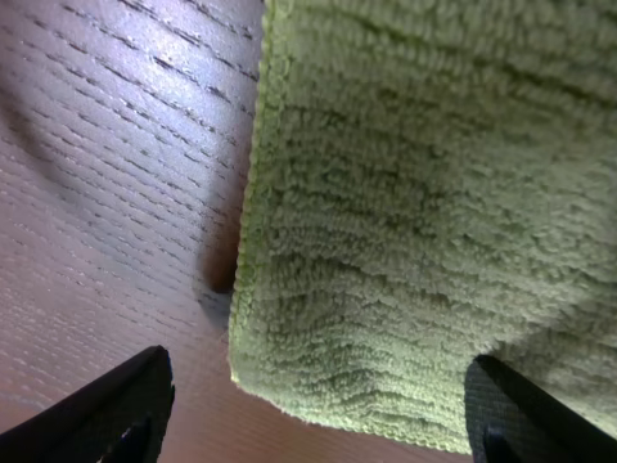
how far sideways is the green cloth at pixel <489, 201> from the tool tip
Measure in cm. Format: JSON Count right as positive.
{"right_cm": 2.8}
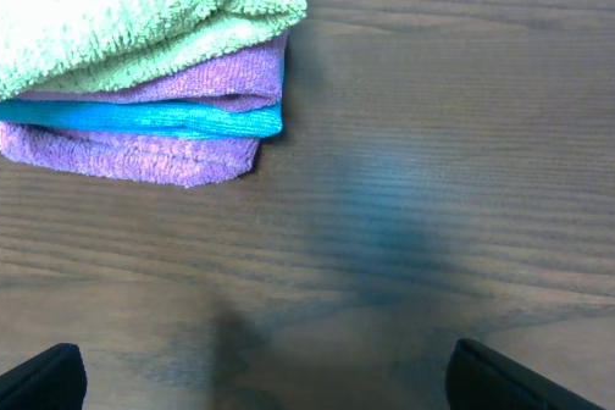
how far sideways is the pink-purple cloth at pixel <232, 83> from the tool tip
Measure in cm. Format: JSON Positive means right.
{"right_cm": -1.0}
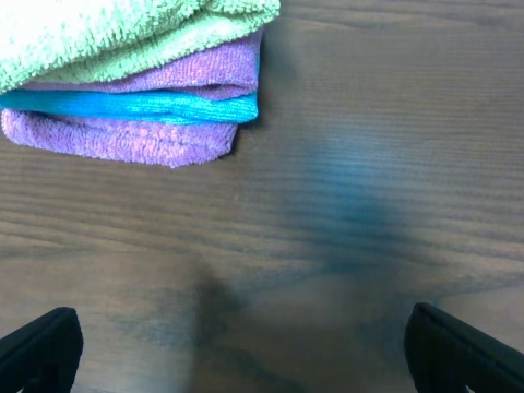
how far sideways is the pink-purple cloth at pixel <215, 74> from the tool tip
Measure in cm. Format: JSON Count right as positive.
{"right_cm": -0.9}
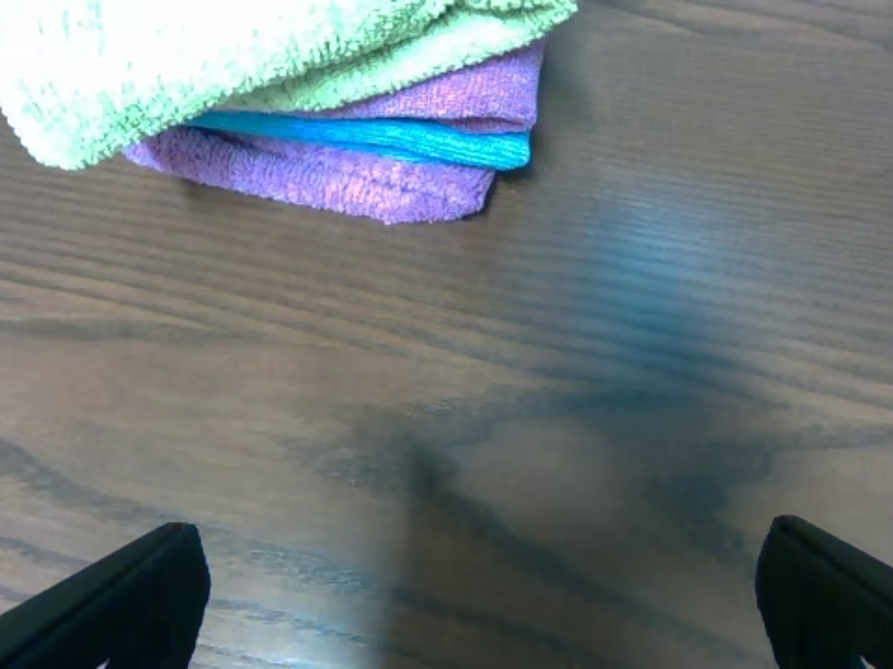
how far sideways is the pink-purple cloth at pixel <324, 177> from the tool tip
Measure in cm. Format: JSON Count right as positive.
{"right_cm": -5.7}
